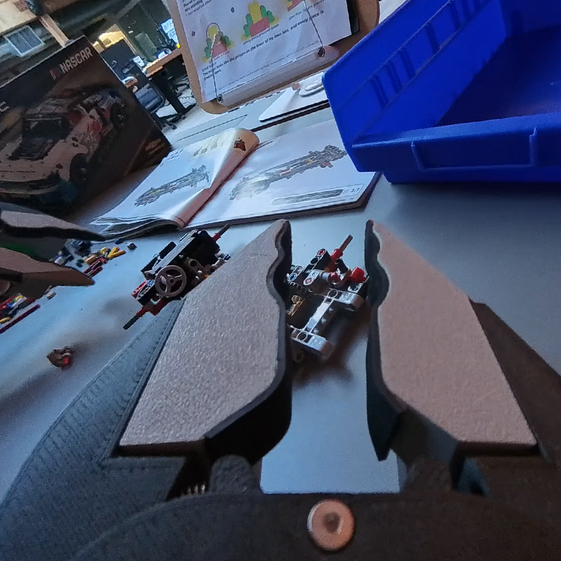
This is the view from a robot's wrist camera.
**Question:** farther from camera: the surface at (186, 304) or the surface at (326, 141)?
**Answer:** The surface at (326, 141)

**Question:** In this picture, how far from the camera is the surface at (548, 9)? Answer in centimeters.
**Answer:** 34.3 centimetres

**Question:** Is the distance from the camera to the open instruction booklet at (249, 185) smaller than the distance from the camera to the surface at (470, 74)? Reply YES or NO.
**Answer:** NO

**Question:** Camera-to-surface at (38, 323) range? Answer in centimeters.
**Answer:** 53.4 centimetres

